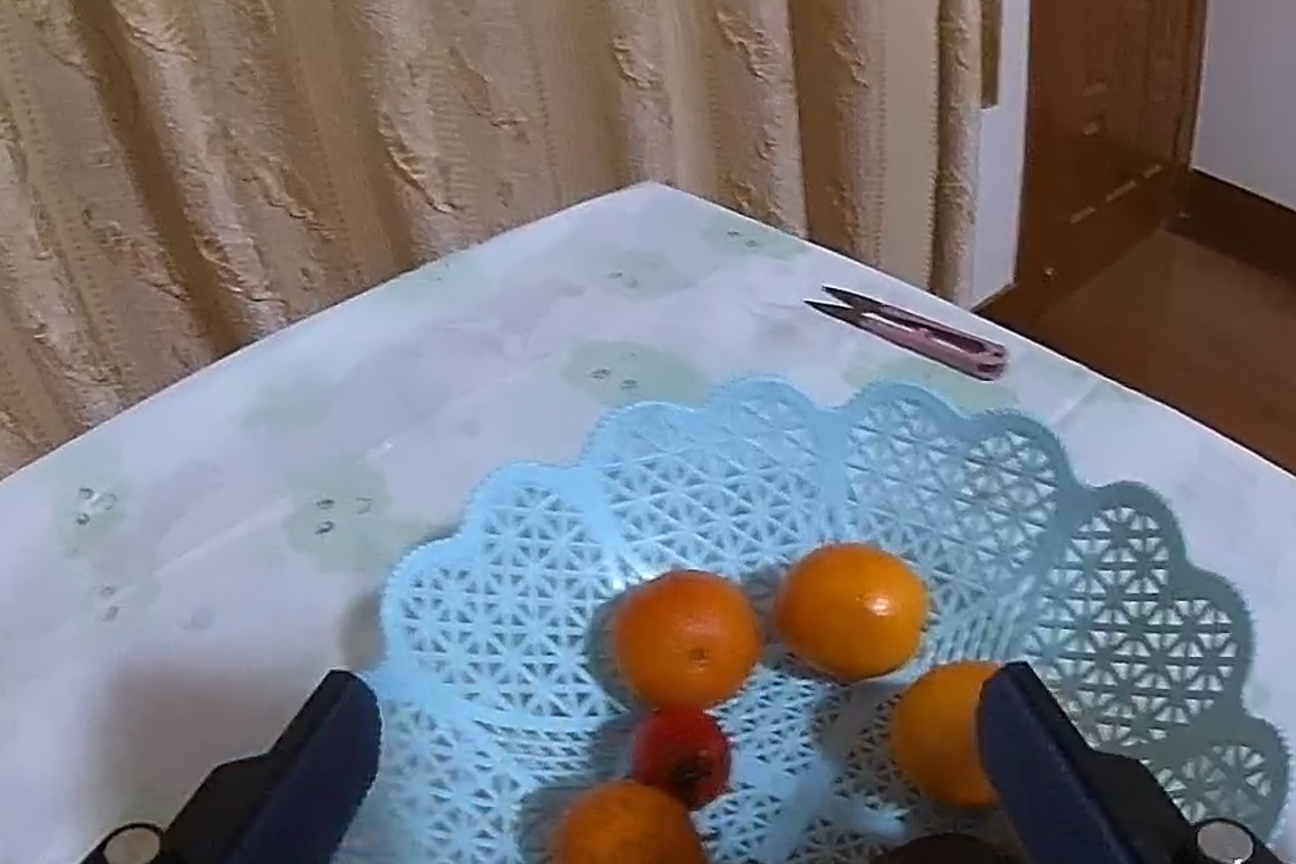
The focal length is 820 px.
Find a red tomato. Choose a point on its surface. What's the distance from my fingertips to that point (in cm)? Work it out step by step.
Where the fingertips would meet: pixel (676, 663), depth ≈ 13.1 cm
Red tomato: pixel (682, 750), depth ≈ 18.4 cm
Ahead = object depth - fingertip depth = 18.4 - 13.1 = 5.3 cm
Right of the fingertips ≈ 0.1 cm
Down from the fingertips ≈ 3.6 cm
Total distance = sqrt(ahead^2 + right^2 + down^2) = sqrt(5.3^2 + 0.1^2 + 3.6^2) = 6.4 cm
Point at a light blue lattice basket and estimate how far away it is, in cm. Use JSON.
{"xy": [504, 721], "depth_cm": 20.3}
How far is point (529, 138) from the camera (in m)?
0.715
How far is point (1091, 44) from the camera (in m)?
1.316
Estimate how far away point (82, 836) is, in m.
0.195
